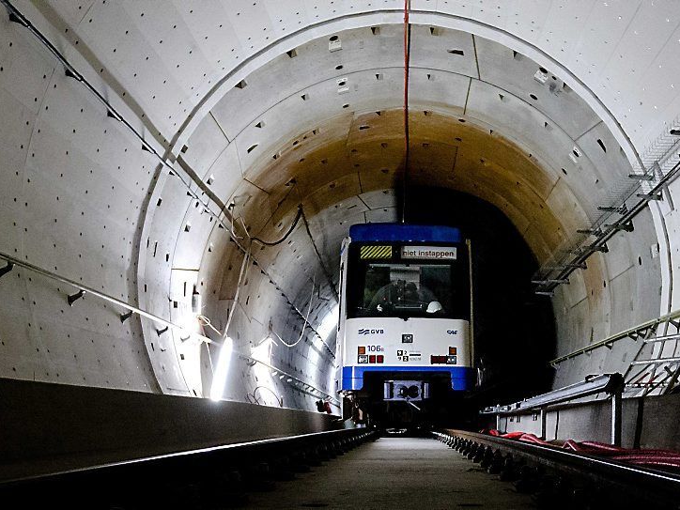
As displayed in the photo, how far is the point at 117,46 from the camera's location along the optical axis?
258 inches

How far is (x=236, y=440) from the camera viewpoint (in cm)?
726

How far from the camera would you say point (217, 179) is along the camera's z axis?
412 inches

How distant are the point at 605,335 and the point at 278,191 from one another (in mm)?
5581

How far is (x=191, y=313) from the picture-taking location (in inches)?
424

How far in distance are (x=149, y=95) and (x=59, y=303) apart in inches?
83.3

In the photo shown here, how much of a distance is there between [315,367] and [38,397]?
19288mm

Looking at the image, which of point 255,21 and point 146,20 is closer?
point 146,20

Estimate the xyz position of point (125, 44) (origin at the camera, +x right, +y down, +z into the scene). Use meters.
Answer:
(-1.74, -1.70, 6.62)

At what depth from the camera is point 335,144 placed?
13.3 meters

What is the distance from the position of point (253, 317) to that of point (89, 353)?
24.2 ft

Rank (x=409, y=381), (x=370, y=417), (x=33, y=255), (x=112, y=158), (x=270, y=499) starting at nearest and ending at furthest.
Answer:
(x=270, y=499) < (x=33, y=255) < (x=112, y=158) < (x=409, y=381) < (x=370, y=417)

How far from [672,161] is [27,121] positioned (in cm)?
596

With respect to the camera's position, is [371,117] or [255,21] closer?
[255,21]

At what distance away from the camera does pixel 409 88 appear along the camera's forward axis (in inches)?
464

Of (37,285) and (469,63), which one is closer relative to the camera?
(37,285)

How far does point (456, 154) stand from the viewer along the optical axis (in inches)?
562

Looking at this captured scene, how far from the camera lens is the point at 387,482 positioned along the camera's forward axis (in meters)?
4.64

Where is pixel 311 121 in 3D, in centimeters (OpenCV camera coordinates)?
(-41, -193, 1186)

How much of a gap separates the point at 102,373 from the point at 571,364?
981 centimetres

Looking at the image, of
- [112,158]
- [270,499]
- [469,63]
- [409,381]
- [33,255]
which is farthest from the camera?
[409,381]

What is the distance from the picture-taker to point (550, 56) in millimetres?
9232

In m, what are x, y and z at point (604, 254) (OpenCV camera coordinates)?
(3.85, -0.01, 11.98)
